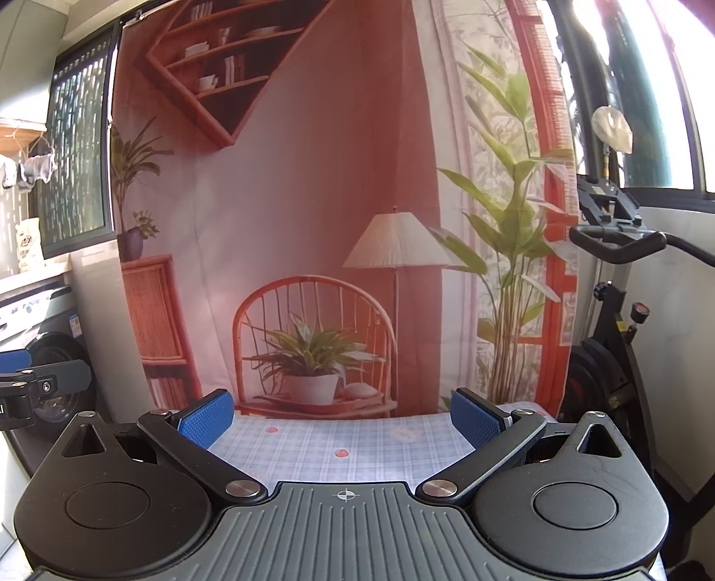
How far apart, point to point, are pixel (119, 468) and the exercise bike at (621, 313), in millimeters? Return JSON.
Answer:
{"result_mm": 1033}
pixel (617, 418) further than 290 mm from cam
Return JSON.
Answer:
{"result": true}
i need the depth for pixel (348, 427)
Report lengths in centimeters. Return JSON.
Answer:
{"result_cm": 71.9}
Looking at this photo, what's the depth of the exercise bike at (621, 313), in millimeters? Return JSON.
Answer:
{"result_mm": 682}
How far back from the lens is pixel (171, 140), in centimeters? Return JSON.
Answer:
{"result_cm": 69.4}
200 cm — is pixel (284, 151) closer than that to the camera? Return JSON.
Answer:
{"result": true}
